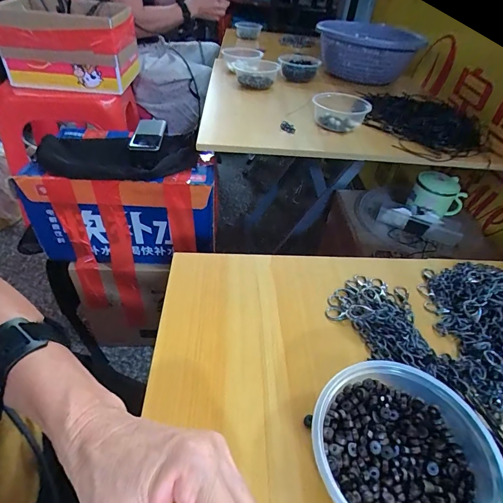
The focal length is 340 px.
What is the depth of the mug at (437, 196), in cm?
69.3
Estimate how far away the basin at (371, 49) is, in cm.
92.6
